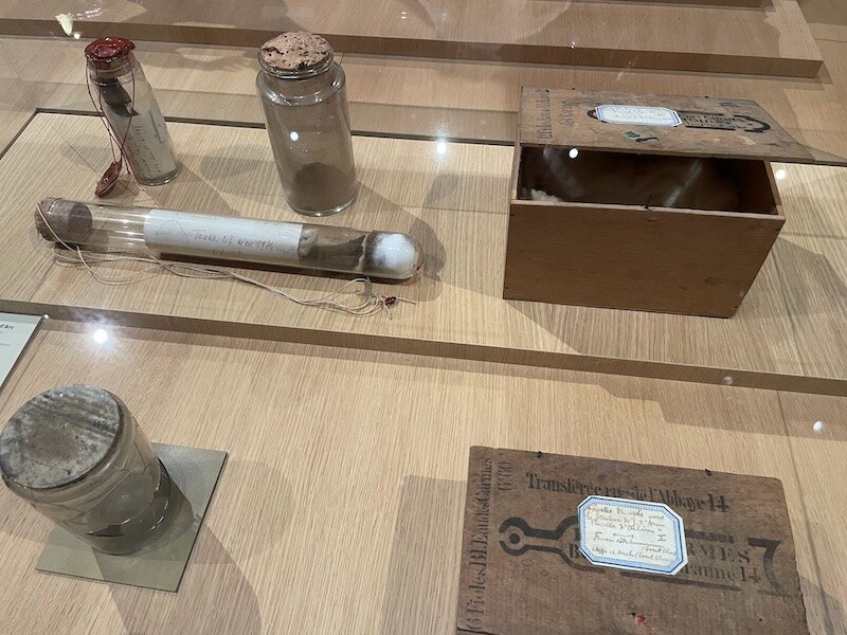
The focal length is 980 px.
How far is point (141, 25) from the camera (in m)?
0.612
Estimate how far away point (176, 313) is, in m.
0.502
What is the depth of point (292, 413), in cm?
48.0
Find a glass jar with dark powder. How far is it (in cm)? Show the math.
Position in the image: (307, 123)
Edges: (290, 32), (326, 214)
Span in pixels = sqrt((326 - 290)^2 + (214 - 32)^2) = 186 px
Real span: about 9.6 cm
Depth = focal length * real span / span in pixels = 980 * 9.6 / 186 = 50.6 cm
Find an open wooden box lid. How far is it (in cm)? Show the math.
Position in the image: (655, 125)
Edges: (520, 114), (808, 150)
Span in pixels = sqrt((808 - 520)^2 + (150 - 114)^2) = 290 px
Real span: about 13.7 cm
Depth = focal length * real span / span in pixels = 980 * 13.7 / 290 = 46.3 cm
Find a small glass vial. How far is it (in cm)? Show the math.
Position in the image: (229, 239)
Edges: (35, 220), (422, 258)
Span in pixels = sqrt((422 - 35)^2 + (258 - 220)^2) = 389 px
Real span: about 20.1 cm
Depth = focal length * real span / span in pixels = 980 * 20.1 / 389 = 50.6 cm
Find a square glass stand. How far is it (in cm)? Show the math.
Position in the image: (162, 549)
Edges: (79, 577), (226, 458)
Span in pixels = sqrt((226 - 79)^2 + (577 - 458)^2) = 189 px
Real span: about 8.5 cm
Depth = focal length * real span / span in pixels = 980 * 8.5 / 189 = 44.1 cm
